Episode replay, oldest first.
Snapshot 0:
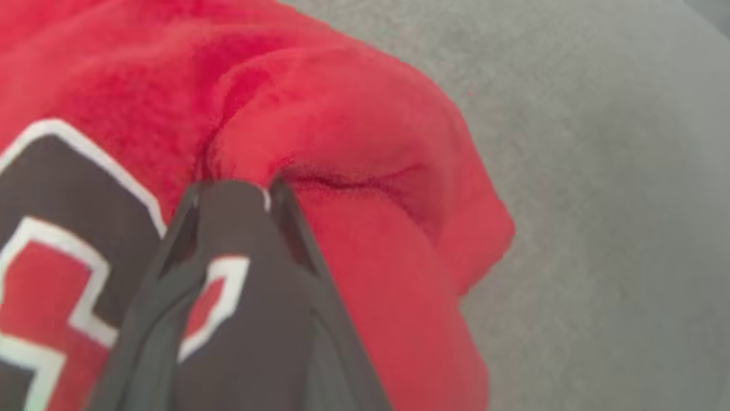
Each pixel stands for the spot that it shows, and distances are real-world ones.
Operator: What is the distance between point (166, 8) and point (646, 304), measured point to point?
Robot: About 20.4 cm.
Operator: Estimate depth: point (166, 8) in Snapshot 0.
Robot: About 11.2 cm.
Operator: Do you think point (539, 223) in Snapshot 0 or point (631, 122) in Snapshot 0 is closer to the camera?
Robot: Point (539, 223) in Snapshot 0.
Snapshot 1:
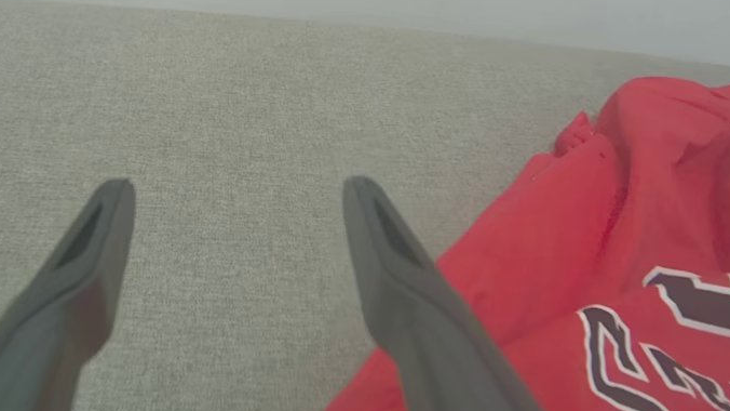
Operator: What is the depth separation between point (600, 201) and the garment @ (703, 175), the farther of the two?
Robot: About 4.3 cm.
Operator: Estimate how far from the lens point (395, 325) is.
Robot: About 8.4 cm.
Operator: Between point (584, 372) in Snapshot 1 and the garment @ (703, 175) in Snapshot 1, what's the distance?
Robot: About 17.3 cm.
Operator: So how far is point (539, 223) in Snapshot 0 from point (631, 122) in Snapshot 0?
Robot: About 9.8 cm.
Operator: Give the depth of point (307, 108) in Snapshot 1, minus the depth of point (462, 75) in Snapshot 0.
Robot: 6.7 cm.
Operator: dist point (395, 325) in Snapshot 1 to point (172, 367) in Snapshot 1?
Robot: About 13.4 cm.
